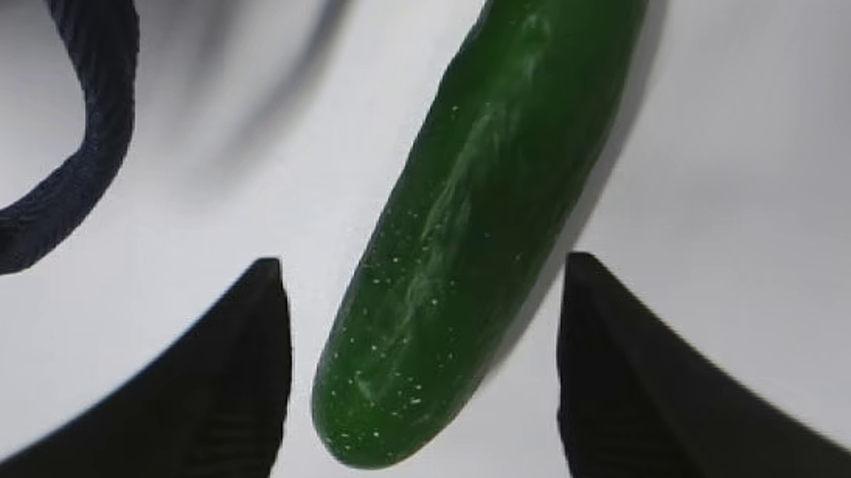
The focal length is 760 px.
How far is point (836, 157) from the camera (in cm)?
19.6
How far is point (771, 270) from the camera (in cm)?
20.4
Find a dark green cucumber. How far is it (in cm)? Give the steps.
Location: (517, 126)
Edges: (420, 134), (573, 205)
Size in pixels = √((573 - 420)² + (205 - 134)²) = 169 px
Physical size ≈ 4.3 cm
Distance from the camera = focal length · physical size / size in pixels = 760 · 4.3 / 169 = 19.3 cm
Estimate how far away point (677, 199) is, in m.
0.209
